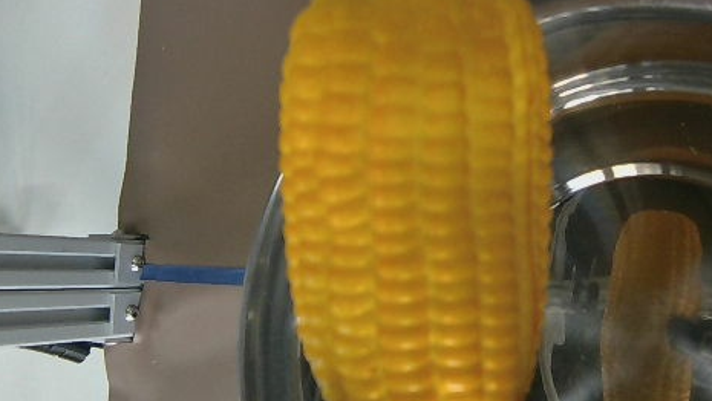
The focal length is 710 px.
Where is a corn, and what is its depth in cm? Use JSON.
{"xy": [417, 161], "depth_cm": 12.0}
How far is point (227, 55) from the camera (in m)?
0.444
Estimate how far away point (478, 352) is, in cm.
12.5
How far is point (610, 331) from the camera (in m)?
0.280
